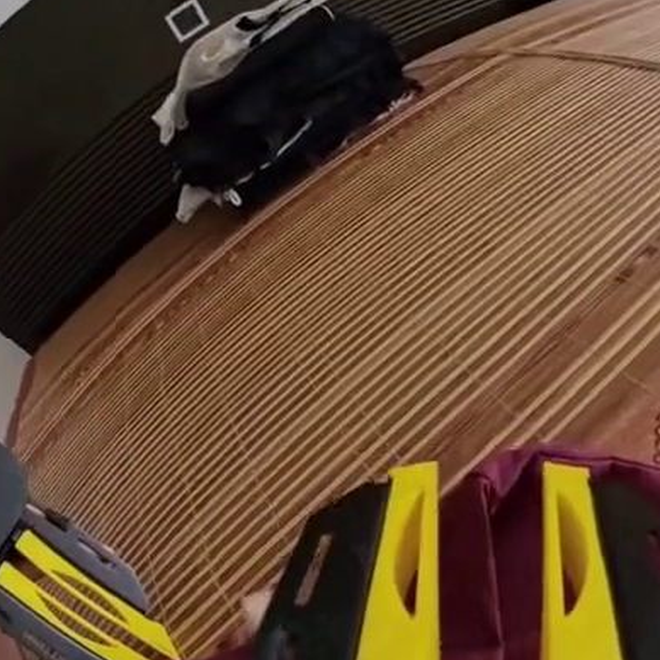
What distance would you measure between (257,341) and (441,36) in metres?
1.26

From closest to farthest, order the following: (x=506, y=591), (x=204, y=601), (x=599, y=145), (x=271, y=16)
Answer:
(x=506, y=591) < (x=204, y=601) < (x=599, y=145) < (x=271, y=16)

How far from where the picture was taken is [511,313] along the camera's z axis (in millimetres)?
378

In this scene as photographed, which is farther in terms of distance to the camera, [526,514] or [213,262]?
[213,262]

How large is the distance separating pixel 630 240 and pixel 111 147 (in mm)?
1310

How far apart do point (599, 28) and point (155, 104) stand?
1.08m

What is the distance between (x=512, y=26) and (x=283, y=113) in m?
0.72

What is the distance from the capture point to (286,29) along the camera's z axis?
745 mm

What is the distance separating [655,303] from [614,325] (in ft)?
0.12

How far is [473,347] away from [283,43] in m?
0.65

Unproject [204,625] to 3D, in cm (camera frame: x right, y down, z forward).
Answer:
(-12.1, 23.4, 35.4)

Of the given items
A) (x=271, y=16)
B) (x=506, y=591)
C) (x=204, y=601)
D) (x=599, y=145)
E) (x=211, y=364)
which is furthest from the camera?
(x=271, y=16)

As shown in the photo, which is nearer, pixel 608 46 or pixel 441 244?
pixel 441 244

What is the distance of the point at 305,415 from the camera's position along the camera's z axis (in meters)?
0.44

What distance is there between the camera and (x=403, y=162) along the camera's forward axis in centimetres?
68.6

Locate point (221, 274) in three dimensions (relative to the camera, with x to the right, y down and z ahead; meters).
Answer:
(-0.169, -0.087, 0.759)

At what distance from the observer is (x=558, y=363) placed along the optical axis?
1.048 ft

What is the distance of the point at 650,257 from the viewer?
1.084ft

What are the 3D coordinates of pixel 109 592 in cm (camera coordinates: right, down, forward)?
(-19.7, 19.9, 34.8)

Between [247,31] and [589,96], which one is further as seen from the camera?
[247,31]

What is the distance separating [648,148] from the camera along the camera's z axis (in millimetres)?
423

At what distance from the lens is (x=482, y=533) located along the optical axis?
244 millimetres

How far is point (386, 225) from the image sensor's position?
581mm
